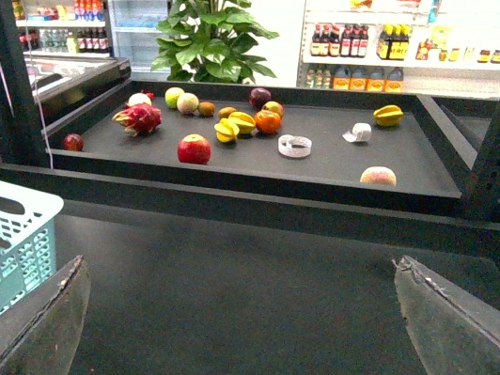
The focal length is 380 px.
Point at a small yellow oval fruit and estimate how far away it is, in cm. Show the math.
Location: (388, 116)
Endpoints: (373, 116), (402, 116)
Apparent size = 402 − 373 = 29 px
Physical size ≈ 9.6 cm
Depth = focal length × physical size / apparent size = 380 × 9.6 / 29 = 125.8 cm
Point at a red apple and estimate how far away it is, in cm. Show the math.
Location: (195, 148)
Endpoints: (177, 148), (210, 148)
Apparent size = 210 − 177 = 33 px
Physical size ≈ 9.2 cm
Depth = focal length × physical size / apparent size = 380 × 9.2 / 33 = 105.9 cm
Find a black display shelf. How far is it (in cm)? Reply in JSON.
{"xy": [325, 163], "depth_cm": 105.7}
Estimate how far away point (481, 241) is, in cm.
69.8
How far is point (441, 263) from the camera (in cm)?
69.6
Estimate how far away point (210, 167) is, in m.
0.908
